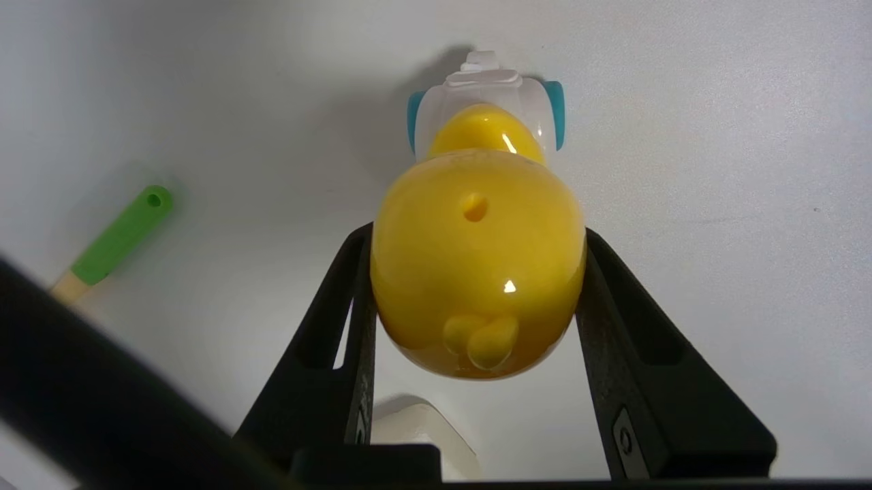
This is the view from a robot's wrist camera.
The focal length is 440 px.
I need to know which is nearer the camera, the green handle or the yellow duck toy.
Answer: yellow duck toy
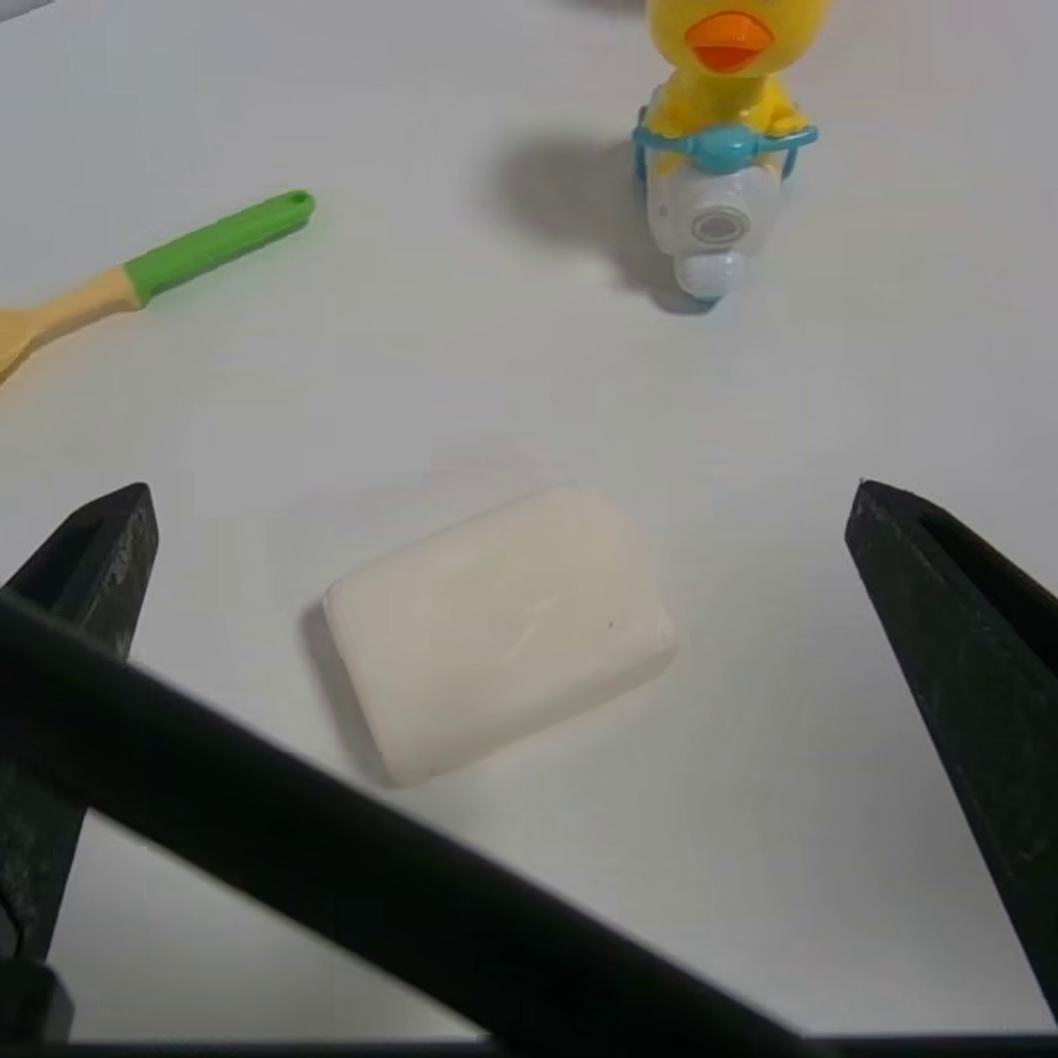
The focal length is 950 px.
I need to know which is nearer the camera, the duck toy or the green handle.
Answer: duck toy
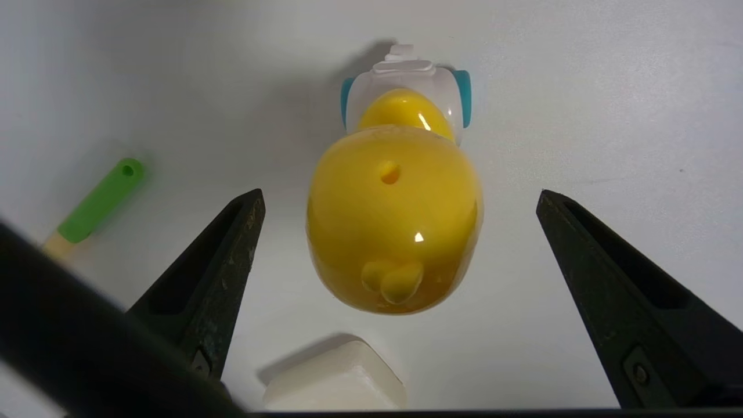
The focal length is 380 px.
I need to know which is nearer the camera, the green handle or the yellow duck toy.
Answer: yellow duck toy
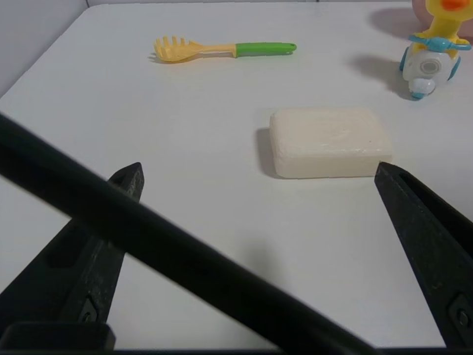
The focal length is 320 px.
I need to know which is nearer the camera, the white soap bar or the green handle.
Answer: white soap bar
